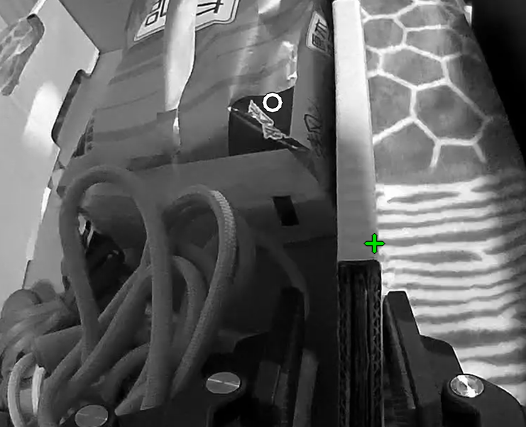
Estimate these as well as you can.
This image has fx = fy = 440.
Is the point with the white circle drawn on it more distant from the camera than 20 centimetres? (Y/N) N
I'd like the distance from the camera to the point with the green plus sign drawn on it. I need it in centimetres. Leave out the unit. 9.3
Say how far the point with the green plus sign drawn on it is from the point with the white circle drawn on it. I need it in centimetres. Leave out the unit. 5.4
